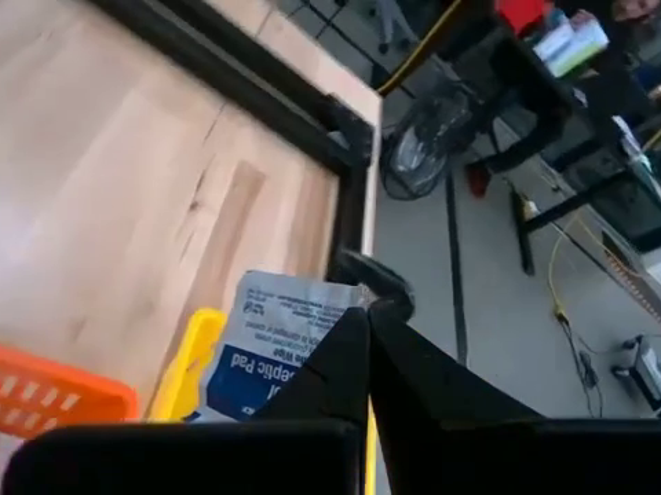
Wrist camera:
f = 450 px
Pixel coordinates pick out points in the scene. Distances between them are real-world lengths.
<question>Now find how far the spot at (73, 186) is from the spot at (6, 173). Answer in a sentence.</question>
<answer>The distance of the spot at (6, 173) from the spot at (73, 186) is about 0.032 meters.</answer>
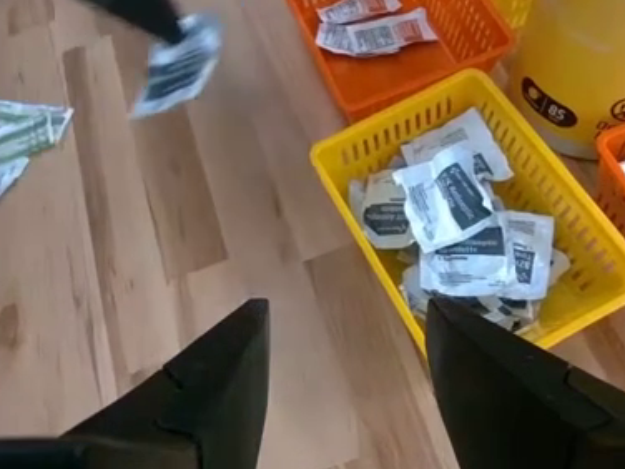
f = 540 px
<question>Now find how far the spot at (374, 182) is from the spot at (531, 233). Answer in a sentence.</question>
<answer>The distance of the spot at (531, 233) from the spot at (374, 182) is about 0.093 meters.</answer>
